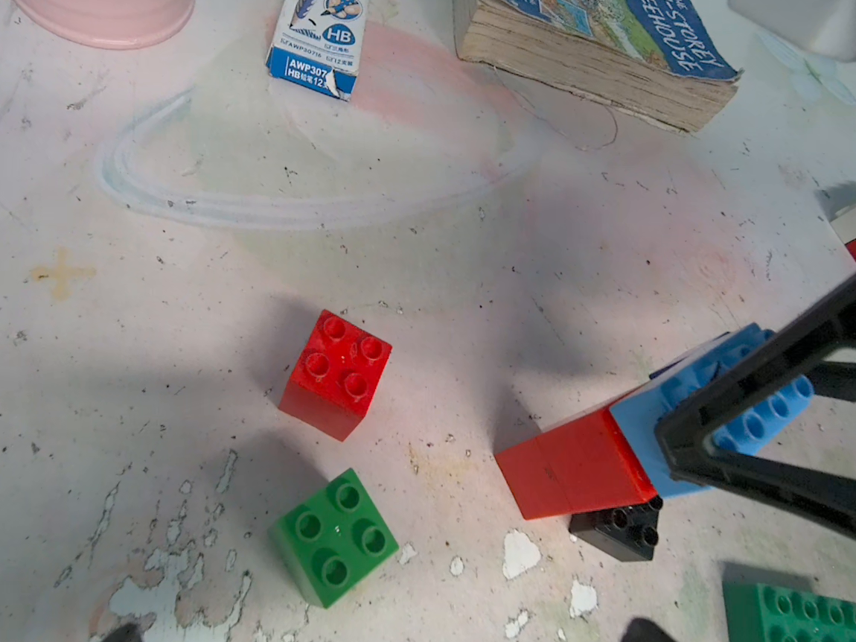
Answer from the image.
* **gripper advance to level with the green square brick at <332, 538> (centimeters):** 6.3
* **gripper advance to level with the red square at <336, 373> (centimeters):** 10.6
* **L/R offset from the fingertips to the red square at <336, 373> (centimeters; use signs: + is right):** -1.8
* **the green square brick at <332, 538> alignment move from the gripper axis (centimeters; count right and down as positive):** (-1.7, 4.5)
